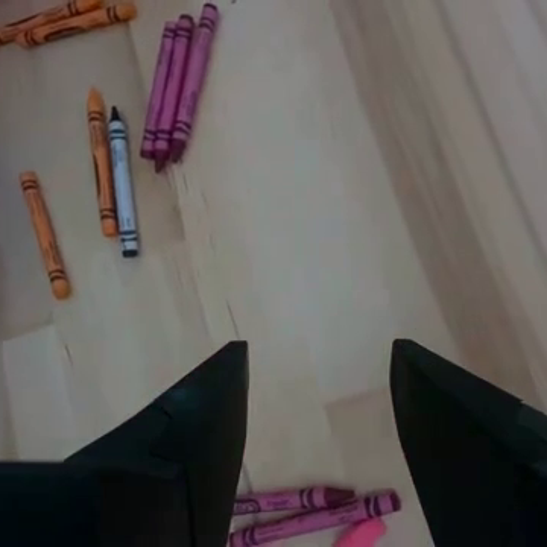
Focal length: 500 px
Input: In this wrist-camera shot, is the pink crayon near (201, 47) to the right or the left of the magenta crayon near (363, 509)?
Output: Left
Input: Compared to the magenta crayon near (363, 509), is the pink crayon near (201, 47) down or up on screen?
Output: Up
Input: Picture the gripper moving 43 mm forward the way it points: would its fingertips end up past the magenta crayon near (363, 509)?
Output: No
